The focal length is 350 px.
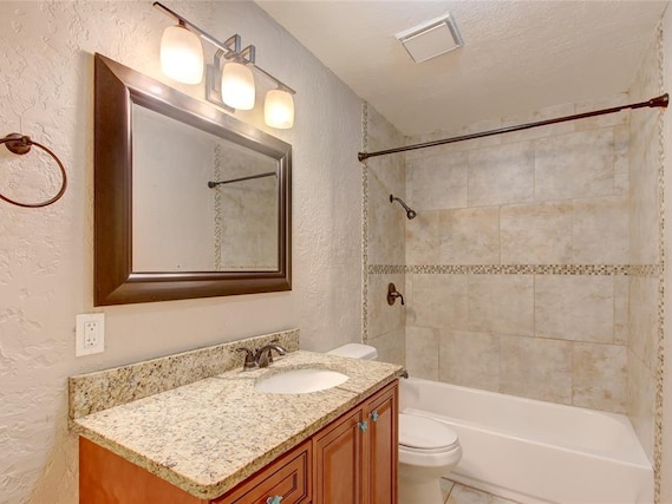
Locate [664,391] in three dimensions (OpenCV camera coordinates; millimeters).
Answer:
(1437, 610, 1506)

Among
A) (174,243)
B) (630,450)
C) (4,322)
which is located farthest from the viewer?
(630,450)

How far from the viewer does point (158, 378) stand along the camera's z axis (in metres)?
1.12

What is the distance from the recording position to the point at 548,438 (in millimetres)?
2339

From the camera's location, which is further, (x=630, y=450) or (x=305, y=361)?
(x=630, y=450)

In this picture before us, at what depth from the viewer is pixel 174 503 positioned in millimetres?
729

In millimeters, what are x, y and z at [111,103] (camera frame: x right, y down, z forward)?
(-666, -441, 1036)

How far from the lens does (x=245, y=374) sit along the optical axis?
1328 millimetres

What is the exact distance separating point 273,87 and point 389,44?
0.66 meters

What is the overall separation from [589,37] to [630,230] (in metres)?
1.21

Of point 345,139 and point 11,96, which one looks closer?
point 11,96

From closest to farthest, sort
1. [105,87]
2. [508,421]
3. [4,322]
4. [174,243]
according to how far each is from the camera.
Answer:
1. [4,322]
2. [105,87]
3. [174,243]
4. [508,421]

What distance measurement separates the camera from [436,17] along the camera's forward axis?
5.21 feet

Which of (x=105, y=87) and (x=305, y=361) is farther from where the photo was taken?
(x=305, y=361)

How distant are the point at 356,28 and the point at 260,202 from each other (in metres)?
0.97

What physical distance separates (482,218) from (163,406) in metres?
2.44

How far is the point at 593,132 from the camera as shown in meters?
2.32

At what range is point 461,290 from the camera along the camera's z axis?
2.75 metres

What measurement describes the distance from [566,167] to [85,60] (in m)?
2.71

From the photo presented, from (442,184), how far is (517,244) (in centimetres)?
75

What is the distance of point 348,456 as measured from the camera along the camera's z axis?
1.11 metres

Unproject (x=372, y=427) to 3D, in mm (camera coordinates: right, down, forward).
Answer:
(130, 626, 1233)

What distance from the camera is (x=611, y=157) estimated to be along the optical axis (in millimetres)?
2280
